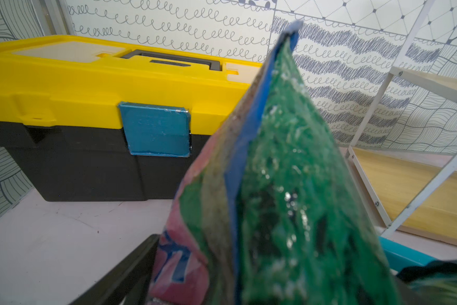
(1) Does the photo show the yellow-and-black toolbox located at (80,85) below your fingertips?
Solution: No.
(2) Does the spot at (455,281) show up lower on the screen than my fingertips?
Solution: Yes.
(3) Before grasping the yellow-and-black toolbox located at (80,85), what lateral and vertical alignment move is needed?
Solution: Left: 0.155 metres, up: 0.059 metres.
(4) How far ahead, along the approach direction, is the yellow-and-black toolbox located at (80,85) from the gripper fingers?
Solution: 0.107 metres.
